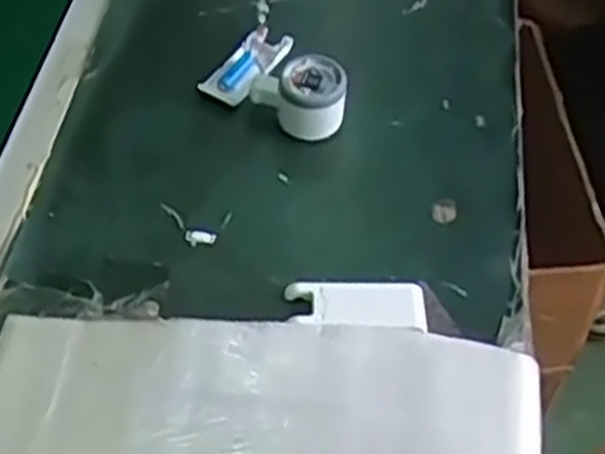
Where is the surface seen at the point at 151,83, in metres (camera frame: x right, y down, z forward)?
(-0.138, -0.132, 0.808)

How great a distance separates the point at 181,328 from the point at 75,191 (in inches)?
6.68

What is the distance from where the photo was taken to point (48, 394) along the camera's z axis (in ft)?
2.000

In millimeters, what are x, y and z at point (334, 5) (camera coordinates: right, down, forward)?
(34, -231, 930)

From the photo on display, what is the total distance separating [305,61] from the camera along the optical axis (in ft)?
2.483

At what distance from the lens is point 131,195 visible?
0.738 m

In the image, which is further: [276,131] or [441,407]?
[276,131]

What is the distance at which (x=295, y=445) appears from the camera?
23.79 inches

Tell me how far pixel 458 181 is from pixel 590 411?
2.612ft

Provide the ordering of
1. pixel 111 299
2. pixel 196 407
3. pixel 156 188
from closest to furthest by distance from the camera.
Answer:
pixel 196 407
pixel 111 299
pixel 156 188

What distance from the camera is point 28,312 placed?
25.87 inches

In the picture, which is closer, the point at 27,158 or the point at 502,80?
the point at 27,158

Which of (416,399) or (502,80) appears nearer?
(416,399)

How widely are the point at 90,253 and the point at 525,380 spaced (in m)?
0.339

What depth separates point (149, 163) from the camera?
761 millimetres

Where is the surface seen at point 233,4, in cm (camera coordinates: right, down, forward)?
(-6.9, -22.2, 88.0)

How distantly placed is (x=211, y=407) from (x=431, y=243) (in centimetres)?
22.7

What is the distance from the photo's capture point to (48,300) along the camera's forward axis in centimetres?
66.7

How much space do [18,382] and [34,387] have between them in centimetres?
1.4

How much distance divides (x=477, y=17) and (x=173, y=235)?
0.381 meters

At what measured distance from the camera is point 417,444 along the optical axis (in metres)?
0.616

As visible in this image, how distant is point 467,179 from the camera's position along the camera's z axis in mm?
762

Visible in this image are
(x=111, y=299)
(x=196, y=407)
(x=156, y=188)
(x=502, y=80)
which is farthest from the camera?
(x=502, y=80)
